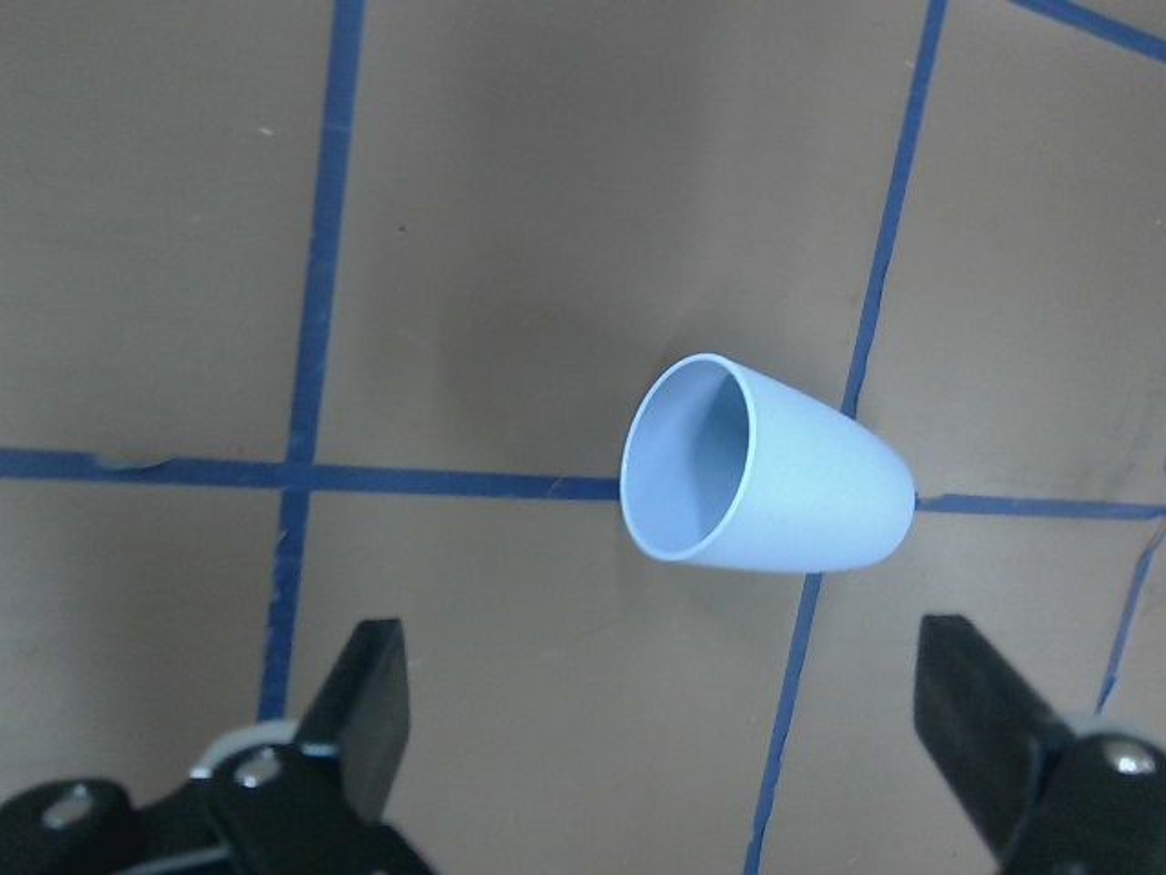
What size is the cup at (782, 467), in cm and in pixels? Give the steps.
Physical size ≈ 12.4 cm
Edges: (625, 449), (913, 483)
Size in the image = sqrt((913 - 625)^2 + (483 - 449)^2) = 290 px
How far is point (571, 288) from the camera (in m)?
0.337
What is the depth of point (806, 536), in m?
0.319
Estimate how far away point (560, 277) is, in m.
0.335
